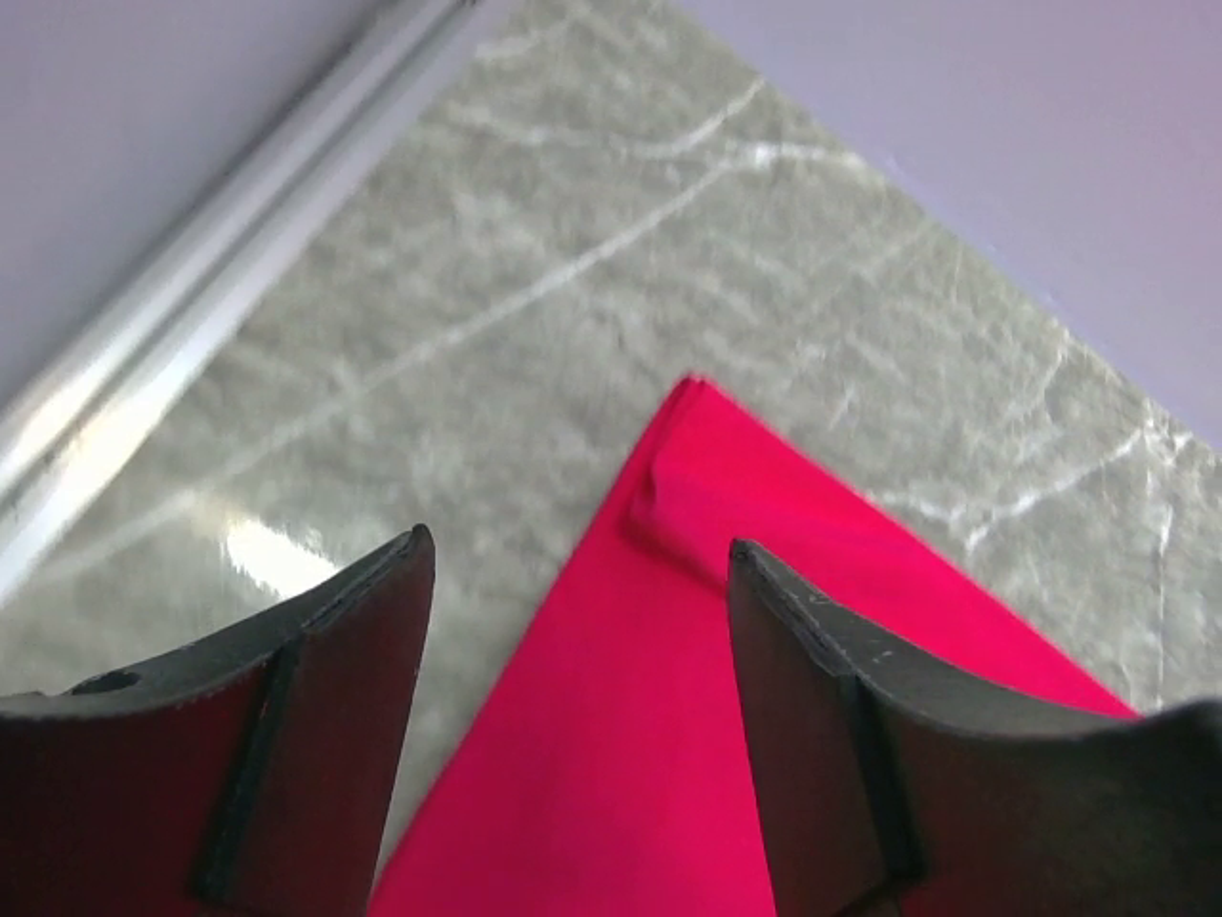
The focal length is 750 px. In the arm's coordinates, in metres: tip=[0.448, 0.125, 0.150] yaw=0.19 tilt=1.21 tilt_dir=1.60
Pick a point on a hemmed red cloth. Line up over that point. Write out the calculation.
Hemmed red cloth: at (592, 797)
Where the gripper would land: (450, 612)
Offset right in the picture ≈ 0.055 m
Offset up in the picture ≈ -0.064 m
Picture right, in the arm's axes = (cos(yaw), sin(yaw)) = (cos(0.19), sin(0.19)) = (0.982, 0.189)
Picture up, in the arm's axes = (-sin(yaw), cos(yaw)) = (-0.189, 0.982)
Move = offset right · picture right + offset up · picture up = 0.055 · (0.982, 0.189) + (-0.064) · (-0.189, 0.982) = (0.066, -0.052) m
New position = tip + move = (0.448, 0.125) + (0.066, -0.052) = (0.514, 0.073) m
Length of the move = √(0.066² + (-0.052)²) = 0.084 m
Lined up to begin with (within 0.02 m)? 0.084 ≥ 0.02, so no
